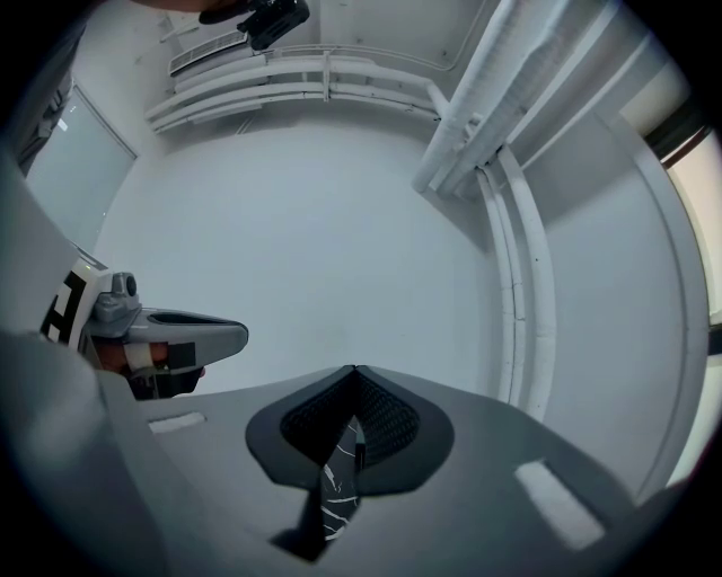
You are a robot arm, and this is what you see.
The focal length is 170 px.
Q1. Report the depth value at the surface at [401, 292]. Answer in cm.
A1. 92.1

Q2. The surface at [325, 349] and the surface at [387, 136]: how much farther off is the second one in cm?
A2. 40.5

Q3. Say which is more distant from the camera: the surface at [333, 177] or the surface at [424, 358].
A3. surface at [333, 177]

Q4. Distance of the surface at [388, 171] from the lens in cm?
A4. 110.4

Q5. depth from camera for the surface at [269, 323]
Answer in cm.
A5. 78.8

